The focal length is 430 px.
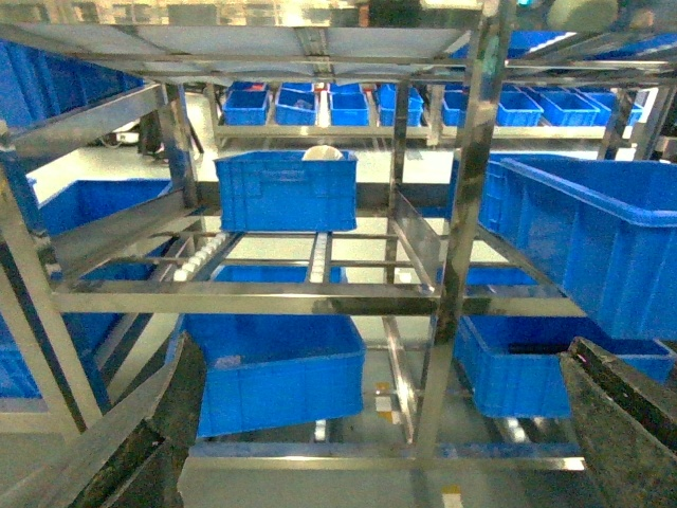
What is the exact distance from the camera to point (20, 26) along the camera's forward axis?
56.9cm

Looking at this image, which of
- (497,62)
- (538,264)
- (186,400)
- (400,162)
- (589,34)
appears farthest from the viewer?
(400,162)

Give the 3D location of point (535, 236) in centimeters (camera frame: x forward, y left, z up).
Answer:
(78.9, -34.5, 5.3)

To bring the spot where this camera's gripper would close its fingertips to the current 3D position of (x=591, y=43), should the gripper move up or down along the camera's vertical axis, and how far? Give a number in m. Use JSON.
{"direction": "up", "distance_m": 0.355}

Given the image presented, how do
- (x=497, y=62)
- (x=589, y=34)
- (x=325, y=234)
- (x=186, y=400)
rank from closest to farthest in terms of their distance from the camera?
(x=186, y=400)
(x=497, y=62)
(x=589, y=34)
(x=325, y=234)

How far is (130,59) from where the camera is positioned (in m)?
0.783

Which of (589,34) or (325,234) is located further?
(325,234)

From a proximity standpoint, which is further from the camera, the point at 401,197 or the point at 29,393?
the point at 401,197

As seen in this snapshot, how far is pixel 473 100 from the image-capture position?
535 millimetres

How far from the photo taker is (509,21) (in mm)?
486

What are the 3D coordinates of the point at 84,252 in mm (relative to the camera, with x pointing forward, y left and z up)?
(847, 521, 26)

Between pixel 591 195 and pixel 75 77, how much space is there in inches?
37.35

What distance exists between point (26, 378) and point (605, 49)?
1181 millimetres

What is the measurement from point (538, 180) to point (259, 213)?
57.6cm

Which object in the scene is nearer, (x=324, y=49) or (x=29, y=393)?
(x=324, y=49)

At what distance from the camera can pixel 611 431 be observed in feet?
0.267

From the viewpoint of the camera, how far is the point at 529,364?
0.935 m

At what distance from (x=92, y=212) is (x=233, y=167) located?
0.748 m

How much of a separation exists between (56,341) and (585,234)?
856 mm

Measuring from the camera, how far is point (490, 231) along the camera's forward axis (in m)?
1.027

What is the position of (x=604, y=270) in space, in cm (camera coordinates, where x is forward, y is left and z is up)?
(56.4, -33.7, -0.6)

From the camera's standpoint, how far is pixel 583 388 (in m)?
0.093

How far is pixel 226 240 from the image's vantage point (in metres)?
0.986

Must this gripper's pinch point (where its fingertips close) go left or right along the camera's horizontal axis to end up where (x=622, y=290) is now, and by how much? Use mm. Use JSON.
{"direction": "right", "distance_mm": 332}

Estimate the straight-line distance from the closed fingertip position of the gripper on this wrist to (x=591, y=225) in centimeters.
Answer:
59.4

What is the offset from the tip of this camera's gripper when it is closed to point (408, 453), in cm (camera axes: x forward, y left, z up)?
(80.7, -12.0, -37.5)

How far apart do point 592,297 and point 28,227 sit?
824mm
